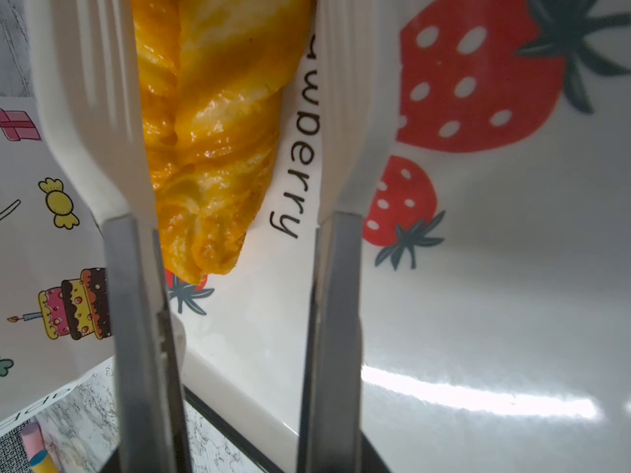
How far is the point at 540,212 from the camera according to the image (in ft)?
0.368

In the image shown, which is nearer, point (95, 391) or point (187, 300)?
point (187, 300)

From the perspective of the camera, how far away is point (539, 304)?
119 millimetres

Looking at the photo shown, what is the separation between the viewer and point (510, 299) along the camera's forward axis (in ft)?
0.400

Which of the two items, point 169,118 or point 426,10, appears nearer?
point 426,10

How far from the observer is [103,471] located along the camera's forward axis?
5.8 centimetres

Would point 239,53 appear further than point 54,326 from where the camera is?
No

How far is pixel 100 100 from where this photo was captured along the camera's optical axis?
0.207 ft

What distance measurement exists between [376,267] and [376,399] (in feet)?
0.191

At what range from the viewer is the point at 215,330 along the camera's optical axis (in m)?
0.191

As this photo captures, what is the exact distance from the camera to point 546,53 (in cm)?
10.2

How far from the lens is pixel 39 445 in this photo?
463 millimetres

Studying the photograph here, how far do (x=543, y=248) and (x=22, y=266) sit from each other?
267 mm

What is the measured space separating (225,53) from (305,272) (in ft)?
0.301

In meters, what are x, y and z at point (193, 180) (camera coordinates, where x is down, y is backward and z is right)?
(-0.021, -0.125, -0.050)

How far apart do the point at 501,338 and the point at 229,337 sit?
0.130 metres

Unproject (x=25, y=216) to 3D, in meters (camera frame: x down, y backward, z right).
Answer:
(-0.013, -0.193, -0.203)

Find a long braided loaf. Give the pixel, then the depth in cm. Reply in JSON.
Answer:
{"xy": [215, 100], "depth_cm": 11.2}
